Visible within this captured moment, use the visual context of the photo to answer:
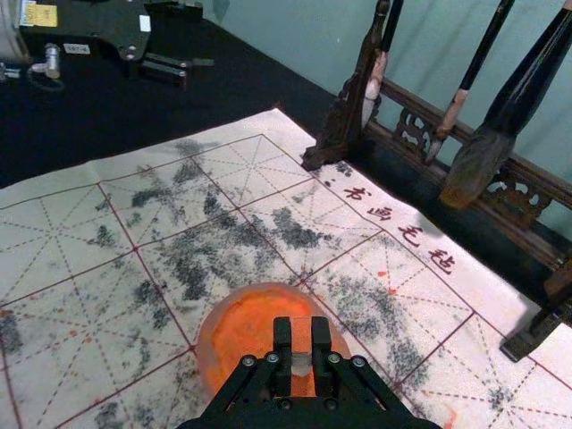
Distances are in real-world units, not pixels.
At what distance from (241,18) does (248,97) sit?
25.6cm

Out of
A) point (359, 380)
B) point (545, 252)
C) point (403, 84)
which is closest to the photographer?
point (359, 380)

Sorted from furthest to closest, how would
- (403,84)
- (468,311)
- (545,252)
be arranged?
1. (403,84)
2. (468,311)
3. (545,252)

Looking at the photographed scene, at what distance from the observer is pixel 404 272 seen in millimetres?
298

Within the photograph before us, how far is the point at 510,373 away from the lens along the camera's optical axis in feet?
0.804

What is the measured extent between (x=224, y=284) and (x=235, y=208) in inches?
3.42

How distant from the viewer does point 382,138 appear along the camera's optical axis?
0.353 m

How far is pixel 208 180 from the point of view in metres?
0.366

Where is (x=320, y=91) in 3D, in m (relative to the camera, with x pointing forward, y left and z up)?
(0.544, -0.057, 0.191)

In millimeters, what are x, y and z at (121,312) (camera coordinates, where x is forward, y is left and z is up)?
(252, 116, -70)

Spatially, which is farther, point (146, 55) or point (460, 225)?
point (460, 225)

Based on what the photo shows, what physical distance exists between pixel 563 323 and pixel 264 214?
26.2cm

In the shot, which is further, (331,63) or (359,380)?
(331,63)

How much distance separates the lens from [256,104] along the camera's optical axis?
49.5cm

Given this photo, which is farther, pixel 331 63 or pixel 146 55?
pixel 331 63

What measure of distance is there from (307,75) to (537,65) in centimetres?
40.5

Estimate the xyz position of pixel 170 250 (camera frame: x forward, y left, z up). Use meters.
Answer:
(0.295, 0.095, -0.030)

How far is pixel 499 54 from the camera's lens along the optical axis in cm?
34.9

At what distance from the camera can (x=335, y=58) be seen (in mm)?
517

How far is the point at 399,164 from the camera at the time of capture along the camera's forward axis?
0.417 metres

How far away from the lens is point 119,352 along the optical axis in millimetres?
231

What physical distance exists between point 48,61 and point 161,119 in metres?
0.170

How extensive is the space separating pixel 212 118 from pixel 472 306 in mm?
361
